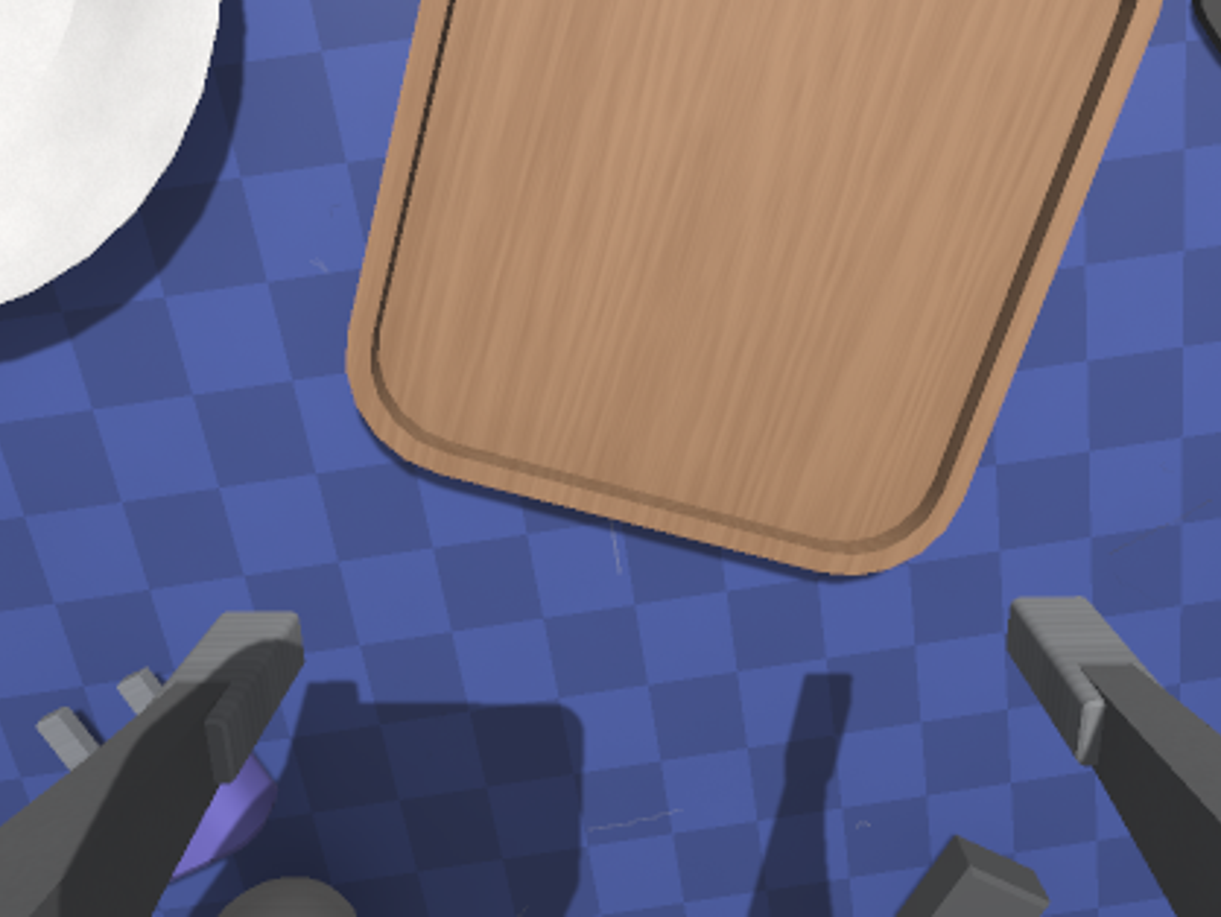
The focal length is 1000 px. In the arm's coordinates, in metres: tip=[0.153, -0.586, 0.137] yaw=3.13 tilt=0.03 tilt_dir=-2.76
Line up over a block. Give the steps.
Block: at (977, 886)
Going straight down, the gripper lands at: (642, 435)
Gap right in the image ≈ 0.083 m
Gap up in the image ≈ -0.120 m
Image right, in the arm's axes = (cos(yaw), sin(yaw)) = (cos(3.13), sin(3.13)) = (-1.000, 0.012)
Image up, in the arm's axes = (-sin(yaw), cos(yaw)) = (-0.012, -1.000)
Move = gap right · image right + gap up · image up = 0.083 · (-1.000, 0.012) + (-0.120) · (-0.012, -1.000) = (-0.082, 0.121) m
Target = tip + move = (0.153, -0.586) + (-0.082, 0.121) = (0.071, -0.465) m
Distance to move = √((-0.082)² + 0.121²) = 0.146 m
Lined up already (within 0.02 m)? 0.146 ≥ 0.02, so no
